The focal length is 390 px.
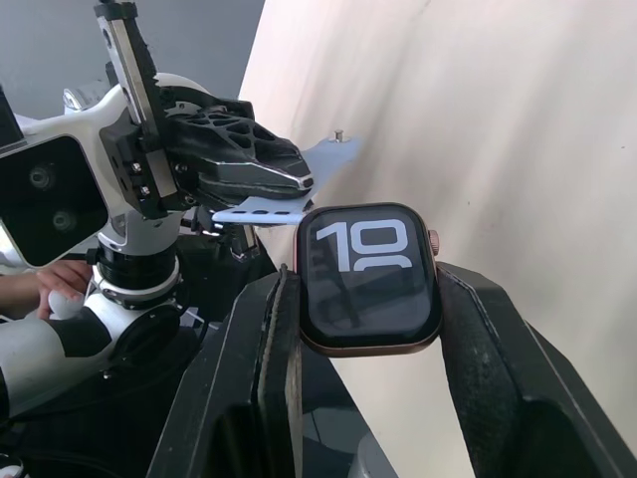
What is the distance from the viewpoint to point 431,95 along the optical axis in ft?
0.717

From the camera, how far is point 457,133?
0.193 metres

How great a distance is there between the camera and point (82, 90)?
0.200 m

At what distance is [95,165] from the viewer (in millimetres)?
159

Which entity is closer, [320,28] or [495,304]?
[495,304]

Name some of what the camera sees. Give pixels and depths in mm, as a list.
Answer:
- pale grey-blue strap [267, 212]: 120 mm

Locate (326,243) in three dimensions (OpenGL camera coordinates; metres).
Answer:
(0.003, -0.002, -0.100)

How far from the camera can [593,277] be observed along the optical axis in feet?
0.406

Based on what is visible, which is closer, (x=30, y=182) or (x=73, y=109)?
(x=30, y=182)

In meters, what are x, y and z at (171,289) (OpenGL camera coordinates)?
(-0.120, -0.045, -0.330)

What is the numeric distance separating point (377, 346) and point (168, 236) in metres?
0.239

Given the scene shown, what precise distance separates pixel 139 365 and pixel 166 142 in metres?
0.234

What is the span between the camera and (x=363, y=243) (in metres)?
0.099

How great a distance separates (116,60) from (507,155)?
0.156 meters

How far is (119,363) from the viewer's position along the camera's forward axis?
312 millimetres

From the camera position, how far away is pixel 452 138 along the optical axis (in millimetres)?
196

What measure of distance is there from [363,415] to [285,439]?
17.1 cm

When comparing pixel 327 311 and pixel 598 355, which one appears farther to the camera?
pixel 598 355
